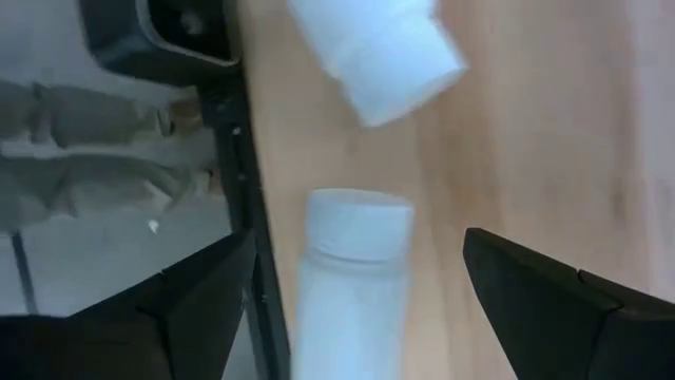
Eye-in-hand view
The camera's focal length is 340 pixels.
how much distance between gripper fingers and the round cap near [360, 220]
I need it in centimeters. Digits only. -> 1.2
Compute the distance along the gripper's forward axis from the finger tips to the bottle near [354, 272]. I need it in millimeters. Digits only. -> 8
